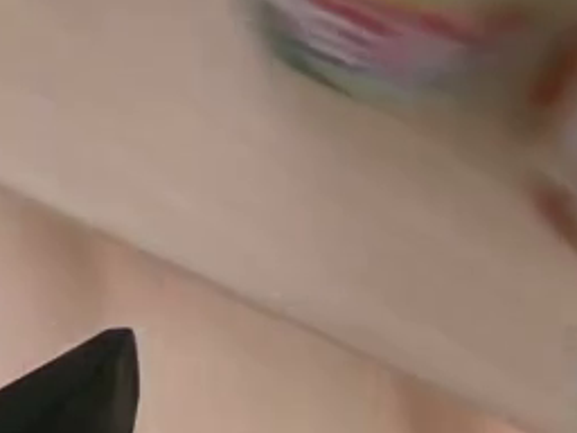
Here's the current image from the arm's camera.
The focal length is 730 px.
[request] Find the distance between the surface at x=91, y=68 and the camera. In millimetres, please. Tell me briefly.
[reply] Estimated at 152 mm.
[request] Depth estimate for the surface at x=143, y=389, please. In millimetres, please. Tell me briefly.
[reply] It's about 277 mm away.
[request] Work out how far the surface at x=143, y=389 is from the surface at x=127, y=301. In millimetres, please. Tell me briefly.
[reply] Somewhere around 34 mm.
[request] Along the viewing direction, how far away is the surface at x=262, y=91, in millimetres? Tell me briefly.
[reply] About 152 mm.
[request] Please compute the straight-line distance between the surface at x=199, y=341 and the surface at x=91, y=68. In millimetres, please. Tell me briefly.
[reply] Roughly 152 mm in a straight line.
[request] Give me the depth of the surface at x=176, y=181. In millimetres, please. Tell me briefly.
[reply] 147 mm or so.
